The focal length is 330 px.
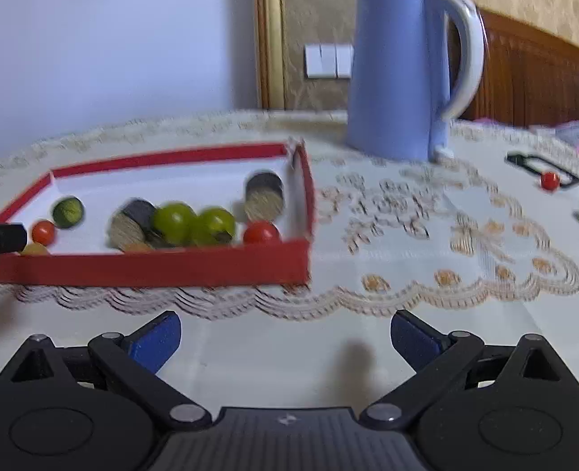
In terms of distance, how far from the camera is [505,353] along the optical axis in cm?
7.9

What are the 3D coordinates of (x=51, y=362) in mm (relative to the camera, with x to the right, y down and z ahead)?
(-61, 33, 66)

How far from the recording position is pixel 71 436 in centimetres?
4.2

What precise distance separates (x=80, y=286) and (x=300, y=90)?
0.821 meters

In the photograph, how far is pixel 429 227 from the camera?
0.268 meters

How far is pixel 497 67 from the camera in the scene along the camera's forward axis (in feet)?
2.771

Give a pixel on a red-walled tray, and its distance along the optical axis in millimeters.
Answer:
(147,269), 200 millimeters

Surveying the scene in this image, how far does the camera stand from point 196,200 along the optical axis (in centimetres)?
31.6

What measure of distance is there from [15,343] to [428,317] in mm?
267

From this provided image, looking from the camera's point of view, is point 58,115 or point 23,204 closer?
point 23,204

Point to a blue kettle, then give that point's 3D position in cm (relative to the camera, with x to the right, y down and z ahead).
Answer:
(407, 74), at (14.3, -19.4, 35.5)

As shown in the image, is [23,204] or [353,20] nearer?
[23,204]

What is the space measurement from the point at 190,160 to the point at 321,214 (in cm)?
16.3

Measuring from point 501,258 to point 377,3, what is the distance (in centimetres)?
32.3

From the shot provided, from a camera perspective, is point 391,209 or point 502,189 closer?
point 391,209

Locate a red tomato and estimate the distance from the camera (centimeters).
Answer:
(550, 181), 32.6 centimeters

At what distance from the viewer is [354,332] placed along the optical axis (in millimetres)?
179

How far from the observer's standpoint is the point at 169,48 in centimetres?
83.2

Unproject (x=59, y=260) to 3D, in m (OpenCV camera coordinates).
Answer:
(-0.160, 0.018, 0.193)

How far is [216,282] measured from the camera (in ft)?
0.687
